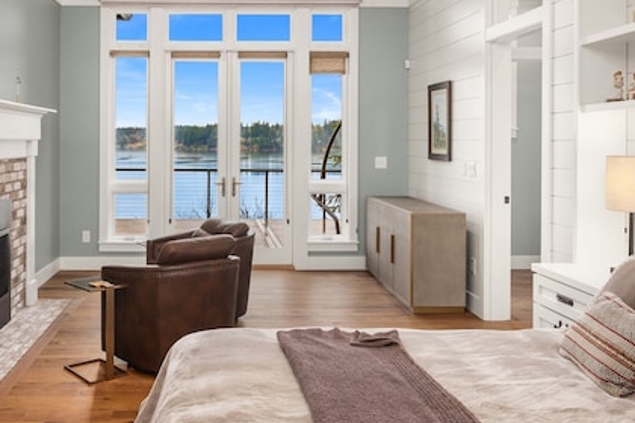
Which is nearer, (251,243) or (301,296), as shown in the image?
(251,243)

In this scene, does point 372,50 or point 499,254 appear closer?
point 499,254

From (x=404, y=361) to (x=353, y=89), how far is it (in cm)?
473

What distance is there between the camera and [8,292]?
425 cm

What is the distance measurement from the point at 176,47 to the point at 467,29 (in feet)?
9.93

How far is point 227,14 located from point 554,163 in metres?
3.89

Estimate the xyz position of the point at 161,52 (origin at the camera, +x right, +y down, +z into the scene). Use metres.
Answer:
(-1.68, -1.71, 6.04)

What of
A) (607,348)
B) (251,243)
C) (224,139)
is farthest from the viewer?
(224,139)

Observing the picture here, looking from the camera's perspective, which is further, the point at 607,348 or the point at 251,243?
the point at 251,243

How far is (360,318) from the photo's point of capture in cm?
474

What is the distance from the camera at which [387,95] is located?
20.9 ft

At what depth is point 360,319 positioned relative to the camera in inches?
185

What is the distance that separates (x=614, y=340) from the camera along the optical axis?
190cm

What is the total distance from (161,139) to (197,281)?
120 inches

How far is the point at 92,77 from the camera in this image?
19.6 ft

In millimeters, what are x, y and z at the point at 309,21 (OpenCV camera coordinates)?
(-93, -2065, 6223)

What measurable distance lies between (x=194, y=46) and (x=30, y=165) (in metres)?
2.30

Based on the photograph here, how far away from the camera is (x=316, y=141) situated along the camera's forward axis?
6.42m

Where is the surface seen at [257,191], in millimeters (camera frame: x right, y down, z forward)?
(-671, -231, 6446)

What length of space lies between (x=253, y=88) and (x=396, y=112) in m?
1.60

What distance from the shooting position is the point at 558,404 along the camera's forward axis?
171 cm

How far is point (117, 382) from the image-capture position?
3.33 metres

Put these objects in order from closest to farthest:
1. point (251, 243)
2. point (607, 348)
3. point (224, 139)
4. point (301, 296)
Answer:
point (607, 348) < point (251, 243) < point (301, 296) < point (224, 139)
